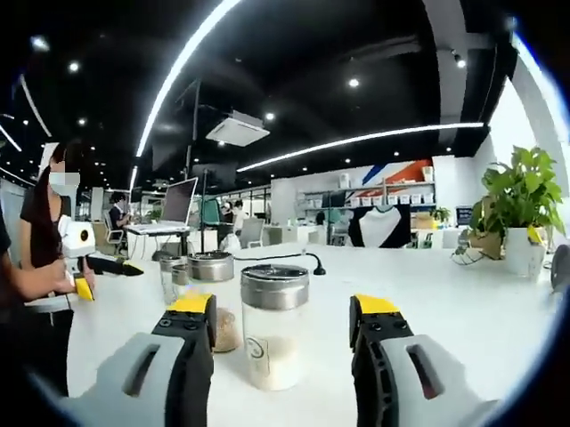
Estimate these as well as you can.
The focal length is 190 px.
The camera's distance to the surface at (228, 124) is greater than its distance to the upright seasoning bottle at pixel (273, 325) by 2.69 m.
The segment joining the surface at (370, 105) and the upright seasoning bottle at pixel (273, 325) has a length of 3.59 m.
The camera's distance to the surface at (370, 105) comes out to 2.66 m.
